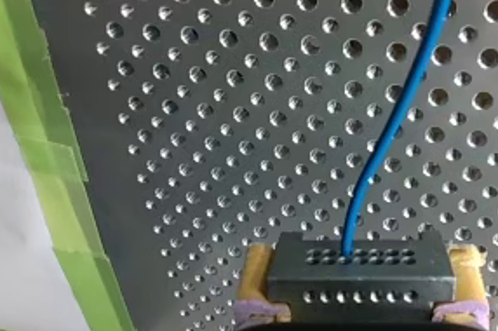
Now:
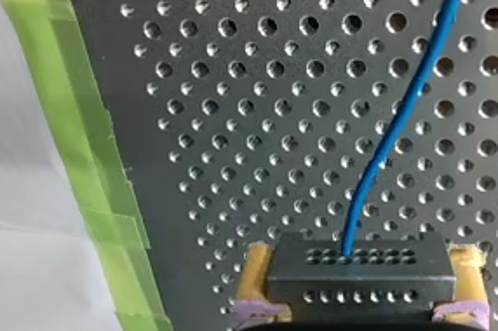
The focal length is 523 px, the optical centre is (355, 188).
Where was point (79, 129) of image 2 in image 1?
[12, 48]
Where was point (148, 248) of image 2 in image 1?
[86, 180]
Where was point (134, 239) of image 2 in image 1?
[71, 170]
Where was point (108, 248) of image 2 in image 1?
[44, 179]
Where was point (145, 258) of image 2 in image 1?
[82, 190]
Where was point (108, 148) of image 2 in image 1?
[43, 71]
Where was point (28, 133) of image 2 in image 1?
out of view
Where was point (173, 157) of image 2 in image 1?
[112, 85]
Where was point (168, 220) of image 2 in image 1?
[106, 152]
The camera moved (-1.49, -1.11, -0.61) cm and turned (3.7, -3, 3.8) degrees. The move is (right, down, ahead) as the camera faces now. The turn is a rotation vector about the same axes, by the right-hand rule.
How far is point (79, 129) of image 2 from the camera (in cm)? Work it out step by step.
In image 1: (12, 48)
Lens distortion: small
Corrected for the turn = (12, 48) rotated by (-3.7, 3, -3.8) degrees = (47, 108)
Disparity in x = 47 - 79 = -32 px
Pixels from centre = 47 - 355 = -308 px
Depth = (focal length · move right - pixels from centre · move ahead) / disparity = (523 · (-1.49) - (-308) · (-0.61)) / (-32) = (-779.27 - 187.88) / (-32) = -967.15 / (-32) = 30.2 cm
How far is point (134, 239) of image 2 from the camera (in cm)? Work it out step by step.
In image 1: (71, 170)
Lens distortion: small
Corrected for the turn = (71, 170) rotated by (-3.7, 3, -3.8) degrees = (106, 221)
Disparity in x = 106 - 134 = -28 px
Pixels from centre = 106 - 355 = -249 px
Depth = (focal length · move right - pixels from centre · move ahead) / disparity = (523 · (-1.49) - (-249) · (-0.61)) / (-28) = (-779.27 - 151.89) / (-28) = -931.16 / (-28) = 33.3 cm
